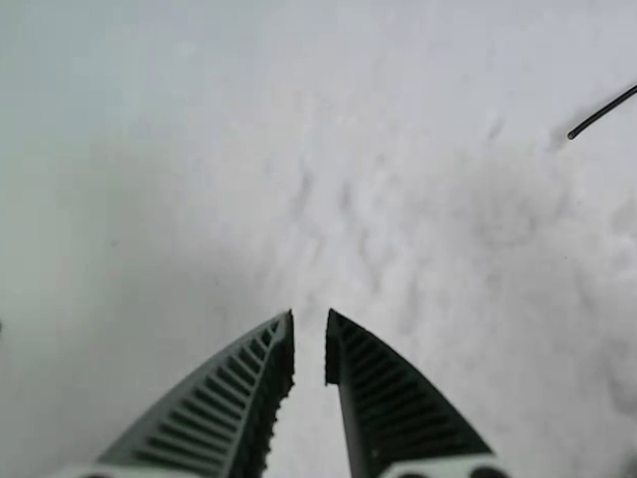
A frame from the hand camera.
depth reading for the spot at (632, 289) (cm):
18.7
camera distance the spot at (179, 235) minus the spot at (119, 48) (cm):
-4.3
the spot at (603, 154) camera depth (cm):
20.7
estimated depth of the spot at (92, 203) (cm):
23.4
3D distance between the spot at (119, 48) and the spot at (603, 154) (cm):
25.4
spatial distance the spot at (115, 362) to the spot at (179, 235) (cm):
6.2
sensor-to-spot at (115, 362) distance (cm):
20.5
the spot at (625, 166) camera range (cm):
20.4
